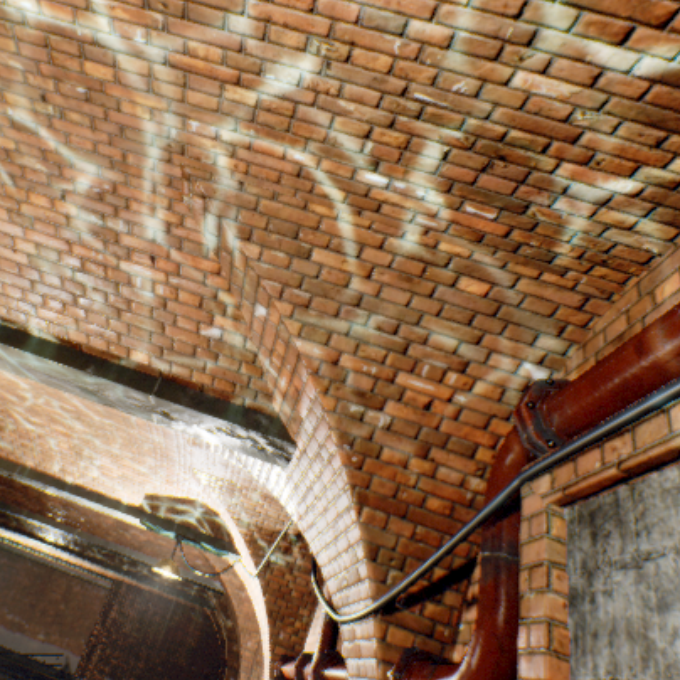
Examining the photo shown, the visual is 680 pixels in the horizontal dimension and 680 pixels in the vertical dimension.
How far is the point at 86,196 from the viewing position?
106 inches

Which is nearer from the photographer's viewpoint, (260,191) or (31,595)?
(260,191)

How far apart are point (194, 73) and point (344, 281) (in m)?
1.23

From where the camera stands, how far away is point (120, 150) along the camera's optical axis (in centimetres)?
241

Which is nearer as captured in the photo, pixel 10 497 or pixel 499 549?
pixel 499 549

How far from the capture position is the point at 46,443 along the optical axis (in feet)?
23.6

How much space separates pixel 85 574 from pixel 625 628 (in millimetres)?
27699

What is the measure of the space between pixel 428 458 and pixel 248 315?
129 cm

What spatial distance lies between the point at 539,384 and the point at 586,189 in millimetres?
883

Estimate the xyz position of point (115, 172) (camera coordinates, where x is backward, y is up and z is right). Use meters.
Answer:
(-2.53, 0.86, -1.15)

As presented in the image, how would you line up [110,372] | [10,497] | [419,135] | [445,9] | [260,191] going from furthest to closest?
[10,497] → [110,372] → [260,191] → [419,135] → [445,9]

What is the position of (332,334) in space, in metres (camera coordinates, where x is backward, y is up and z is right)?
(-2.93, 0.05, -0.06)

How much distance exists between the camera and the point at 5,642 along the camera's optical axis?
87.6 ft

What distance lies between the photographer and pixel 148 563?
12.2 metres

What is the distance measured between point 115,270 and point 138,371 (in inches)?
36.4

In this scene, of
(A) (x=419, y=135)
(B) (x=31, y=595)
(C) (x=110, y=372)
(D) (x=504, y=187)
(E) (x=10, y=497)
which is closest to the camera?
(A) (x=419, y=135)

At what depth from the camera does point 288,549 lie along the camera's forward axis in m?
7.33

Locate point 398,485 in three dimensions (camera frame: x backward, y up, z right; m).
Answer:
(-3.24, -0.79, 0.30)

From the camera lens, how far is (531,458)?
2.71 metres

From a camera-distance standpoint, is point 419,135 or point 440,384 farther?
point 440,384

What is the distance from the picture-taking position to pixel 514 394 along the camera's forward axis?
302 cm

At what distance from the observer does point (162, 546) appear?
11.7 metres

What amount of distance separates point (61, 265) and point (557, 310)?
9.17 ft
